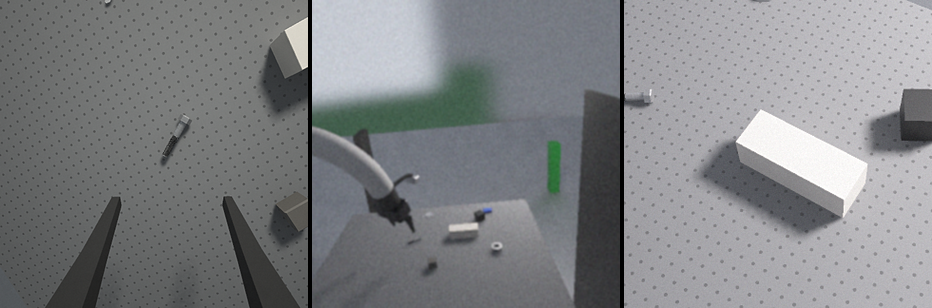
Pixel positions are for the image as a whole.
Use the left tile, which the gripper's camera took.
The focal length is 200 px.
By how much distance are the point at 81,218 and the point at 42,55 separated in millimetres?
198

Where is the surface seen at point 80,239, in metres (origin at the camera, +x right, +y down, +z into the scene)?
(-0.094, 0.109, 0.272)

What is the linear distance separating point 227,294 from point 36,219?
26.1 cm

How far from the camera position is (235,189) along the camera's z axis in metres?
0.224

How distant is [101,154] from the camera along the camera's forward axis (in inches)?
9.79

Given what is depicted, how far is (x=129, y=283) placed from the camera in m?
0.268

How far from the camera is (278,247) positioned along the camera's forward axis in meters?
0.224

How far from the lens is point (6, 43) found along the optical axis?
0.250 meters

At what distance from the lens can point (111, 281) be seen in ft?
0.894

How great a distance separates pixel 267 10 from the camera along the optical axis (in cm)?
19.3

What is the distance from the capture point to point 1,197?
0.284 m

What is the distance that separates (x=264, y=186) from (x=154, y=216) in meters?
0.133

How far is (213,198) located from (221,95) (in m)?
0.116

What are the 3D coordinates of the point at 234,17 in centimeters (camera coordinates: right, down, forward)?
(8.2, -13.8, 20.0)

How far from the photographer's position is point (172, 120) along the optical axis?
8.94 inches

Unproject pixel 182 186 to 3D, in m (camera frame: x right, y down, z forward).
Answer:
(0.034, 0.038, 0.236)
